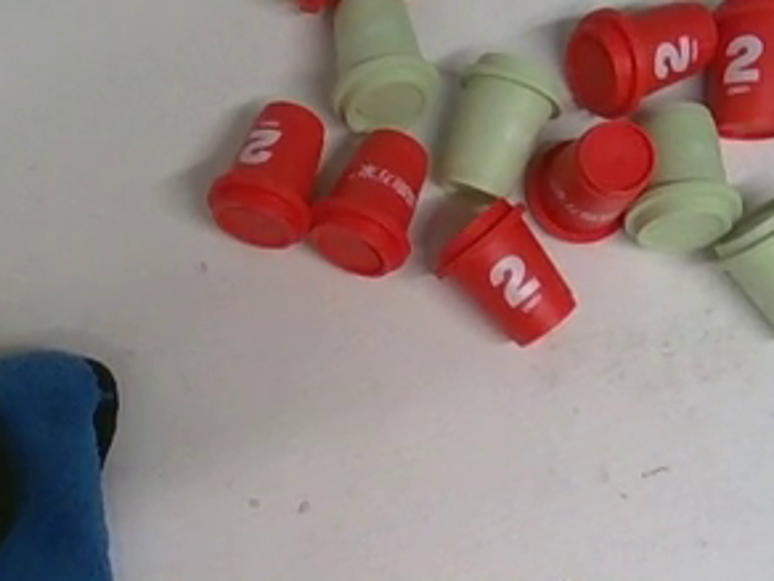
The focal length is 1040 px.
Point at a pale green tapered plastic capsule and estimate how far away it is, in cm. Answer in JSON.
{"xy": [385, 80], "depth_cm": 34.4}
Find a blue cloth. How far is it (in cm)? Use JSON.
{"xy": [43, 393], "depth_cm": 33.8}
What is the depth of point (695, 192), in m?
0.334
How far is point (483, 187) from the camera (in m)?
0.348
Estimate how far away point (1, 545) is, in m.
0.319
